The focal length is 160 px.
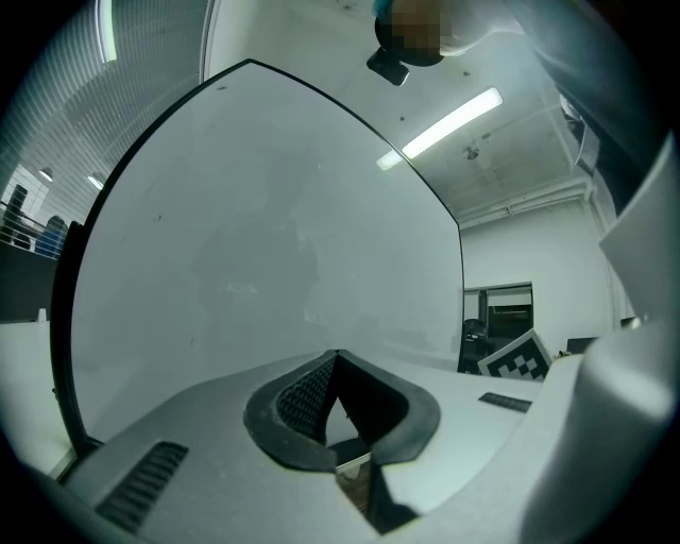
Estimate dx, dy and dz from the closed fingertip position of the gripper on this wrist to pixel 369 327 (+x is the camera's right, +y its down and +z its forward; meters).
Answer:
(0.045, 0.051, 0.176)

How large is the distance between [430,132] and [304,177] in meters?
1.710

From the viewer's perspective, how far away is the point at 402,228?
40.1 centimetres

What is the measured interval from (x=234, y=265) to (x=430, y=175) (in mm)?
2734

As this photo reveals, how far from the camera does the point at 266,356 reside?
181mm

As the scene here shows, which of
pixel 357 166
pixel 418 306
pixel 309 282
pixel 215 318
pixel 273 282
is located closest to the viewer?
pixel 215 318

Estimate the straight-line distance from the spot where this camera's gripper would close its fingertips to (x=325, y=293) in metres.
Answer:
0.139

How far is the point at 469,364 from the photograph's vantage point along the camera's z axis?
126.8 centimetres

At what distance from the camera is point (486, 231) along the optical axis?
2.083 m

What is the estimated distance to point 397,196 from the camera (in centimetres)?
41.7

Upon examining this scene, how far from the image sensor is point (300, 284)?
223 mm

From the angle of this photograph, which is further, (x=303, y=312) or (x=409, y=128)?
(x=409, y=128)

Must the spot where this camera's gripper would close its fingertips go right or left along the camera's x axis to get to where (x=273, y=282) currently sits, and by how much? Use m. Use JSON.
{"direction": "left", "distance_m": 0.097}

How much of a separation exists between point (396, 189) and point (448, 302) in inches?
17.38

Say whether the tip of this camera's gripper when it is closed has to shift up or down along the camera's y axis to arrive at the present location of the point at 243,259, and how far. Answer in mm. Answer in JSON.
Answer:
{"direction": "up", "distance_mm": 68}

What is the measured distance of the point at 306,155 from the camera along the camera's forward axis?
25.8 centimetres

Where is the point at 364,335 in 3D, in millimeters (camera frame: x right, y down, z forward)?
(44, 116, 277)

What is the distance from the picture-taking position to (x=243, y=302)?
0.177 m

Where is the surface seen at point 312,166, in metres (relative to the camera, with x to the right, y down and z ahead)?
(-0.051, -0.195, 0.264)

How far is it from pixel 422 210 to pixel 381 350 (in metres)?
0.464

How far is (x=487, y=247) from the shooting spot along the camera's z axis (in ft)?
6.675

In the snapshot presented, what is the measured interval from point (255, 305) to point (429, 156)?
2.563 meters

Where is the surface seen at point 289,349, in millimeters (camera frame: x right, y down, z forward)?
(-69, 106, 200)

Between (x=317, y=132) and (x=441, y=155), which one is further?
(x=441, y=155)

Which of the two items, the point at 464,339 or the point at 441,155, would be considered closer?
the point at 464,339

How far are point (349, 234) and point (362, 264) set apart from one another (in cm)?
6.1

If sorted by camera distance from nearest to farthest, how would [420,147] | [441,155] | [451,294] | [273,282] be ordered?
[273,282], [451,294], [420,147], [441,155]
